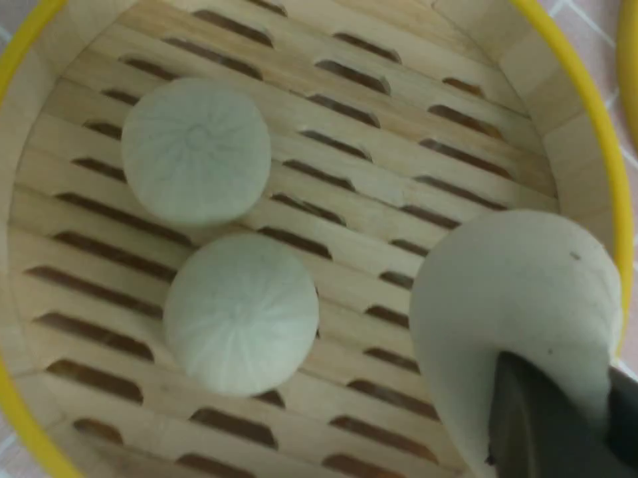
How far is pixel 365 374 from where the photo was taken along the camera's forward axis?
214mm

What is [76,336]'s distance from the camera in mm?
203

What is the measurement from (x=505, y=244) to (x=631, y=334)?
0.694 ft

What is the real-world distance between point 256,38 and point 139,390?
13.9cm

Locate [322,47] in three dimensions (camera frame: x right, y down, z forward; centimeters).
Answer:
(0.1, -7.6, 24.0)

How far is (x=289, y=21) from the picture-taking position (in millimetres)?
239

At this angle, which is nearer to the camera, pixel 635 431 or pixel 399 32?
pixel 635 431

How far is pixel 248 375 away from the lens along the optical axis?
186 millimetres

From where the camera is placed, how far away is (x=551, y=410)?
9.0 cm

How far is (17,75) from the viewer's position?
0.624ft

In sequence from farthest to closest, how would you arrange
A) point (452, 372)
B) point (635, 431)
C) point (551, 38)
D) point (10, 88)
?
point (551, 38), point (10, 88), point (452, 372), point (635, 431)

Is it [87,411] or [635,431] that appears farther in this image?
[87,411]

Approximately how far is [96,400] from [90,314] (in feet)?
0.10

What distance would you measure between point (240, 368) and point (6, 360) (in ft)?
0.22

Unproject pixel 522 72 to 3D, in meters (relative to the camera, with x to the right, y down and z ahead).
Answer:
(0.080, -0.065, 0.240)

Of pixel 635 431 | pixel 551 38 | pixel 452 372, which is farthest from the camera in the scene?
pixel 551 38

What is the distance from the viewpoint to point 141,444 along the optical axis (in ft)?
0.66

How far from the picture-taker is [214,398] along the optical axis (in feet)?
0.68

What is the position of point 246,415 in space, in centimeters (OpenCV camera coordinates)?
(-2.5, 6.1, 20.7)

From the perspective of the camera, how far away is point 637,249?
291 mm

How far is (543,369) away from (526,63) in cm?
17.0

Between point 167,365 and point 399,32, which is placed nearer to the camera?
point 167,365

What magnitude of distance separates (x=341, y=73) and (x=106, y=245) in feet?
0.37
